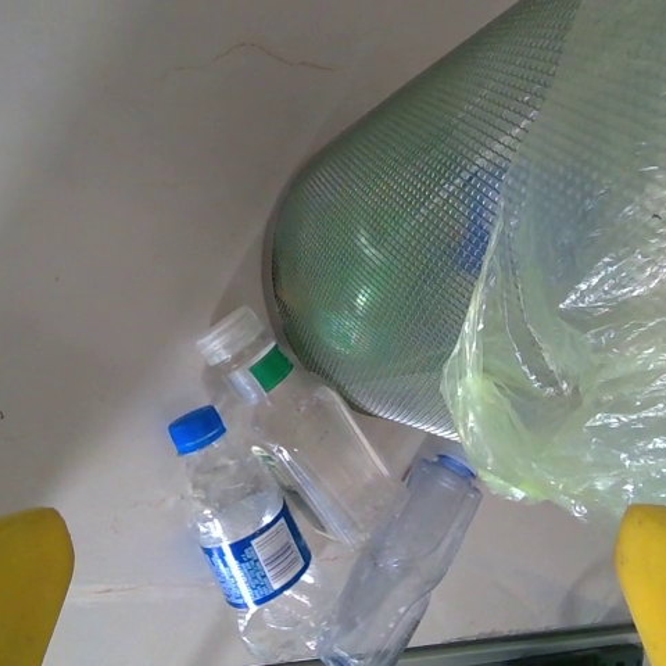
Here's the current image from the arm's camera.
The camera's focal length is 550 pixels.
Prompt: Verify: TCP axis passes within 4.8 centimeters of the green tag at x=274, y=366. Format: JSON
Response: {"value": false}

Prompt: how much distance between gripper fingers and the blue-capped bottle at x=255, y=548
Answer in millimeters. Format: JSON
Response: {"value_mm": 236}

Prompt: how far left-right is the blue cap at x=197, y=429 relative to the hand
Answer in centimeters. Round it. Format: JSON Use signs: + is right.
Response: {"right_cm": -8}

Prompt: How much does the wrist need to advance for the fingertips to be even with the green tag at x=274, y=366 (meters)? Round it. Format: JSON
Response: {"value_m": 0.22}

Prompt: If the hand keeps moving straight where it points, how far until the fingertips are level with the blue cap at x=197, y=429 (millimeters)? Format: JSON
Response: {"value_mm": 190}

